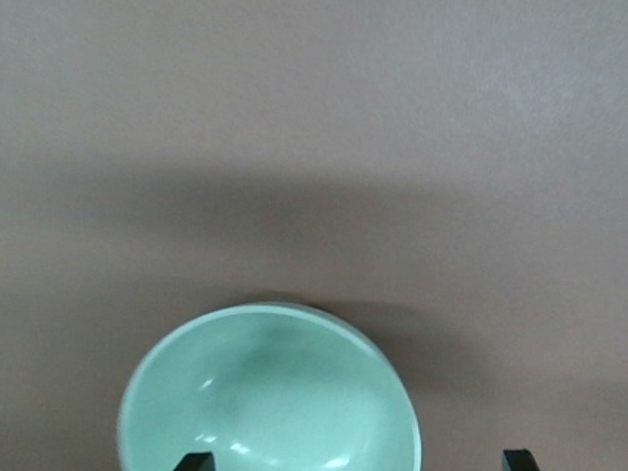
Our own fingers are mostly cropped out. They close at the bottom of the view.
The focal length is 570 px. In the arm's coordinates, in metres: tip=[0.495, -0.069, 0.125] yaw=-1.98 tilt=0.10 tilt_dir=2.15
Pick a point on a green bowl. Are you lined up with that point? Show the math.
Green bowl: at (271, 442)
Going straight down, the gripper lands at: (388, 324)
Offset right in the picture ≈ -0.062 m
Offset up in the picture ≈ -0.064 m
Picture right, in the arm's axes = (cos(yaw), sin(yaw)) = (cos(-1.98), sin(-1.98)) = (-0.398, -0.917)
Picture up, in the arm's axes = (-sin(yaw), cos(yaw)) = (0.917, -0.398)
Move = offset right × picture right + offset up × picture up = -0.062 × (-0.398, -0.917) + (-0.064) × (0.917, -0.398) = (-0.034, 0.082) m
Target = tip + move = (0.495, -0.069) + (-0.034, 0.082) = (0.461, 0.013) m
Distance to move = √((-0.034)² + 0.082²) = 0.089 m
Lined up (within 0.02 m)? 0.089 ≥ 0.02, so no
